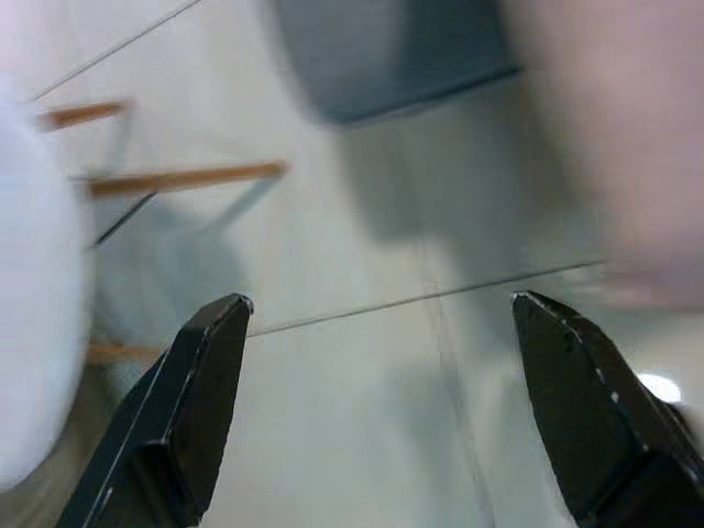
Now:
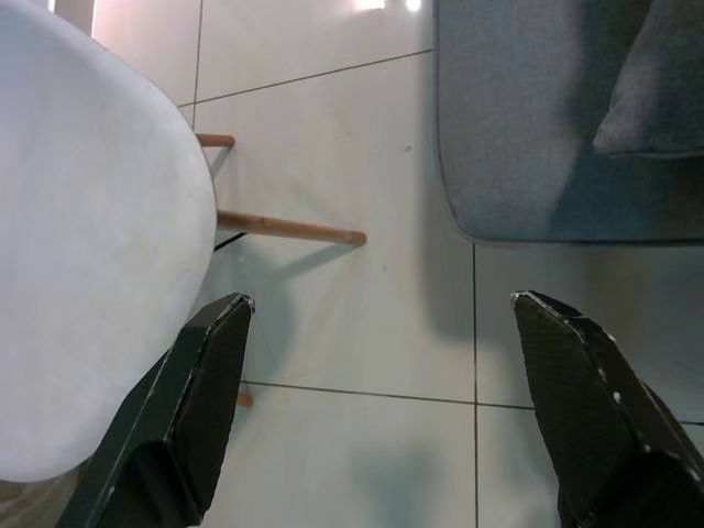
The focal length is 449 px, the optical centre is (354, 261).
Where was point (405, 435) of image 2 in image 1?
[375, 343]
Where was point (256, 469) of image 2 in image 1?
[251, 416]
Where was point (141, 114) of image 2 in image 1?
out of view
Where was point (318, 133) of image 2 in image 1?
[208, 71]
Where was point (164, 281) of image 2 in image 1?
[51, 259]
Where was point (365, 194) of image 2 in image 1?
[272, 121]
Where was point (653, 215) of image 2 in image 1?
[492, 38]
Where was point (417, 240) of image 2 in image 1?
[335, 153]
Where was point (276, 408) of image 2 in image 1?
[251, 356]
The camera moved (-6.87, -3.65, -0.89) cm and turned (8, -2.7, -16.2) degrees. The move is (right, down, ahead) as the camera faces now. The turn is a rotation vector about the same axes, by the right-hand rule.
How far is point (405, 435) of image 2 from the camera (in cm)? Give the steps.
Match in image 1: (375, 343)
Lens distortion: small
With the camera's turn undone = (375, 343) rotated by (-8, 2.7, 16.2) degrees = (363, 415)
Disparity in x = 363 − 405 = -42 px
Pixels from centre = 363 − 354 = 9 px
Depth = (focal length × move right − pixels from centre × move ahead) / disparity = (449 × (-6.87) − 9 × (-0.89)) / (-42) = (-3084.63 − (-8.01)) / (-42) = -3076.62 / (-42) = 73.3 cm
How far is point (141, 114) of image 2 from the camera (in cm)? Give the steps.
Match in image 1: out of view, so can't triangulate
Depth ≈ 40.4 cm
